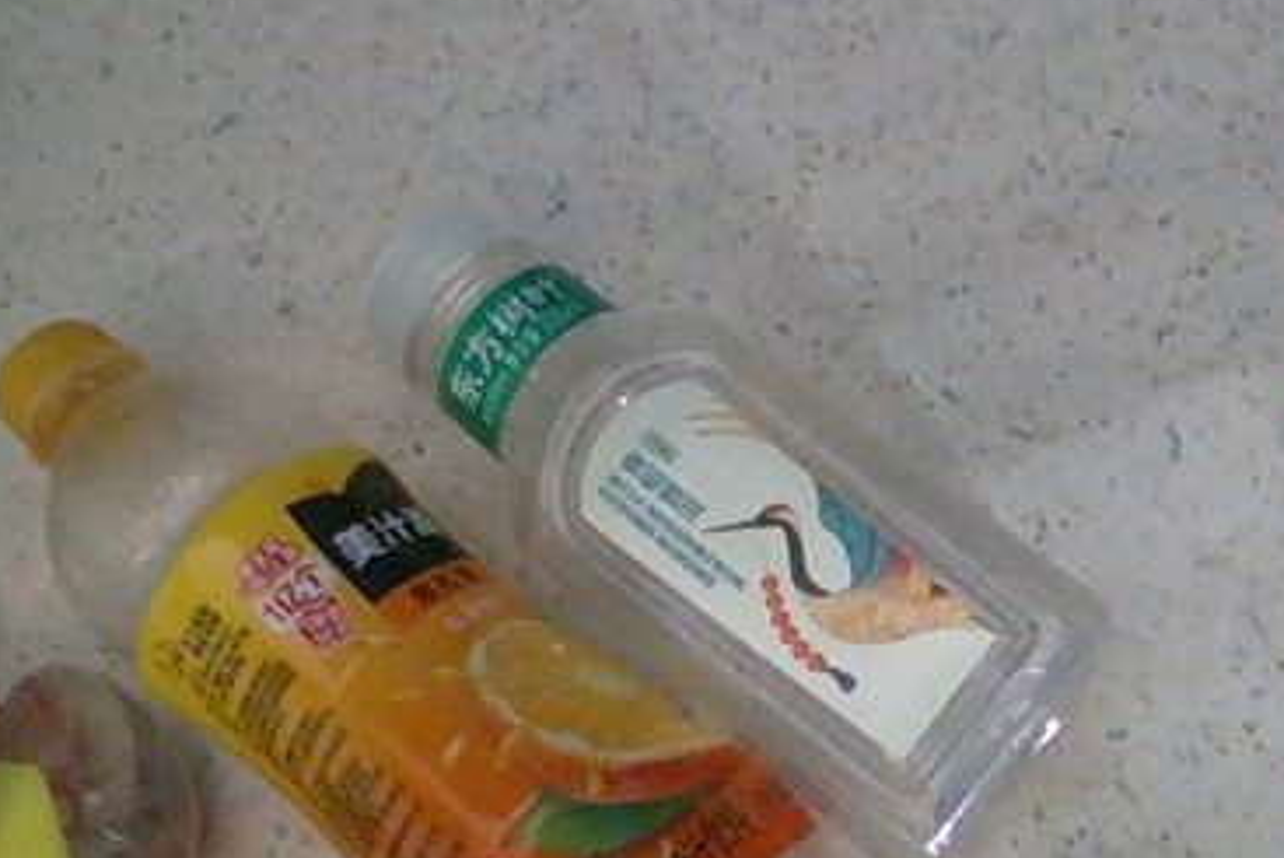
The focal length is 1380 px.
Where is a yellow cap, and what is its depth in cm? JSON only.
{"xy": [61, 362], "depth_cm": 29.8}
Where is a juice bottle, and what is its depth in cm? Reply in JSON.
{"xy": [823, 597], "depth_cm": 22.7}
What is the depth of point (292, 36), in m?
0.374
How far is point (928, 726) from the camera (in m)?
0.217
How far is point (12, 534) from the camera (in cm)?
33.9
